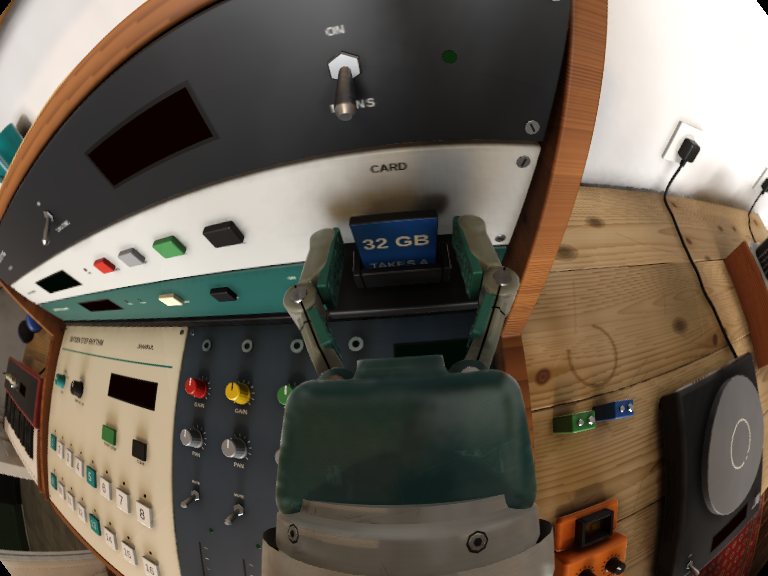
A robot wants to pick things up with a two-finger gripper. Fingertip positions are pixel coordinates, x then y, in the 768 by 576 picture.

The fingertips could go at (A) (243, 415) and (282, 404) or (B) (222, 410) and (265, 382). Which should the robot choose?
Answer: B

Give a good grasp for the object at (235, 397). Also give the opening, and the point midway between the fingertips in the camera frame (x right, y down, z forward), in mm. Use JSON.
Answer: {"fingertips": [[237, 412], [246, 373]], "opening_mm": 38, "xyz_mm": [-131, 96, 226]}

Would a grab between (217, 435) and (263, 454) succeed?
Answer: Yes

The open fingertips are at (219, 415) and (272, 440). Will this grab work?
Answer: No

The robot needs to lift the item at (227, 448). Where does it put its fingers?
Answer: [[236, 427], [240, 468]]

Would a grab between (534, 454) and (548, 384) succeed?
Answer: No

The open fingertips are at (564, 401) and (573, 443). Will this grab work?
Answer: Yes

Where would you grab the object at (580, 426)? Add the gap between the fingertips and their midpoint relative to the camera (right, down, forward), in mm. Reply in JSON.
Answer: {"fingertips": [[568, 403], [571, 441]], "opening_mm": 38, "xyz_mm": [177, 127, 207]}

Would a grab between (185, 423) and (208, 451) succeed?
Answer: Yes

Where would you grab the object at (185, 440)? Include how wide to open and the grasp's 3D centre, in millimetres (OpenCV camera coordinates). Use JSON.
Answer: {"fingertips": [[195, 417], [196, 457]], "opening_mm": 40, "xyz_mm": [-184, 146, 207]}

